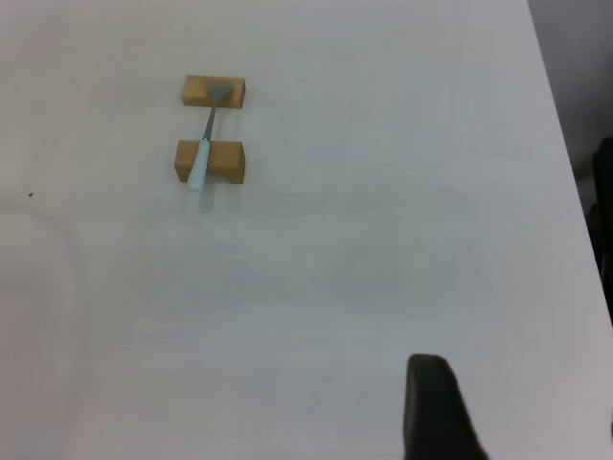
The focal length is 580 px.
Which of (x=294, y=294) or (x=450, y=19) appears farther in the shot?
(x=450, y=19)

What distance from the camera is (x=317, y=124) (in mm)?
588

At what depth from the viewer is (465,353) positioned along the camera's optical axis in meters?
0.48

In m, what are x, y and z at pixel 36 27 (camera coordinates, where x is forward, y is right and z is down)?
(0.653, -0.294, -0.231)

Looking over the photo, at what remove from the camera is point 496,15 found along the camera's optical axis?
0.66 m

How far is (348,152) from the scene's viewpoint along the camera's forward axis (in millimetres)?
571

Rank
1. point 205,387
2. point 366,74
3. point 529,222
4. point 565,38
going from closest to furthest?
point 205,387 < point 529,222 < point 366,74 < point 565,38

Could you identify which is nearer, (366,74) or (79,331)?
(79,331)

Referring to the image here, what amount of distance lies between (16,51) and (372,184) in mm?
412

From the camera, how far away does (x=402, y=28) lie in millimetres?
651

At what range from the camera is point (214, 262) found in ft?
1.69

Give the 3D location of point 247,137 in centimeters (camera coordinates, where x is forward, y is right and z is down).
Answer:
(58.0, -5.4, -9.7)

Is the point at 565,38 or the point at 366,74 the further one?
the point at 565,38

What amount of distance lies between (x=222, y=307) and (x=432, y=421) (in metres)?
0.41

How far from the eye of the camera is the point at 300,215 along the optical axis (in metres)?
0.54

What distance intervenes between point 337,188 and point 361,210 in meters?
0.03

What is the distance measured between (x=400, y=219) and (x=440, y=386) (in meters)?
0.43

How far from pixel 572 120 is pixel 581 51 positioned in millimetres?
181

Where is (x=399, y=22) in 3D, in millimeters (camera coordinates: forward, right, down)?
(655, 110, -237)

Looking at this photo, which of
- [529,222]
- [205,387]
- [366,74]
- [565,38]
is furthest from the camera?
[565,38]

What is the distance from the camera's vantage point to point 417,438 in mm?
93

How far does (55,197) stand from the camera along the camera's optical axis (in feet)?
1.80

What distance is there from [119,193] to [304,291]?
20.0 centimetres
